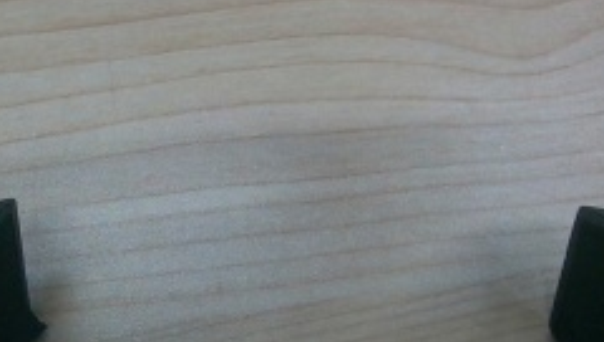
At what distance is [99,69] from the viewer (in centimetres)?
11.9

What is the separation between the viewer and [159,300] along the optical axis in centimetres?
9.7

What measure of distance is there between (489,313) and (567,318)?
1.3 centimetres

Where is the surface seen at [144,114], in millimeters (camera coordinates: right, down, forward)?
(-34, -12, 115)

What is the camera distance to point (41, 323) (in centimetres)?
9.2

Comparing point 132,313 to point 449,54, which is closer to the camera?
point 132,313

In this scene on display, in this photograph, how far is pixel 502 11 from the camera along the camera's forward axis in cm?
13.8

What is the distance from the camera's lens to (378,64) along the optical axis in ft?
0.418

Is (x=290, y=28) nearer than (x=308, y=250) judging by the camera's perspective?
No

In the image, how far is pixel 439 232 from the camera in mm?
109

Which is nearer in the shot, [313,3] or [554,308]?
[554,308]

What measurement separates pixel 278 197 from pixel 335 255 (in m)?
0.016

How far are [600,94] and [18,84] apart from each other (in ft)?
0.419

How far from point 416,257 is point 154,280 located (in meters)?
0.050

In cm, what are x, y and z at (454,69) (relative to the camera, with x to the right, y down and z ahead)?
(3.4, -2.3, 12.9)

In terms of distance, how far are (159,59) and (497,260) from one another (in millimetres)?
82

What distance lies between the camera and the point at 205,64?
0.123 meters

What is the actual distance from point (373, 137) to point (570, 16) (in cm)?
6.0

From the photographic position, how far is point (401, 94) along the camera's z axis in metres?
0.124

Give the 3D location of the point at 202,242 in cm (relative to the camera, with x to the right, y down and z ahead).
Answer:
(-1.9, 1.4, 10.3)

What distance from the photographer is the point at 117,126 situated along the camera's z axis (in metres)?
0.113
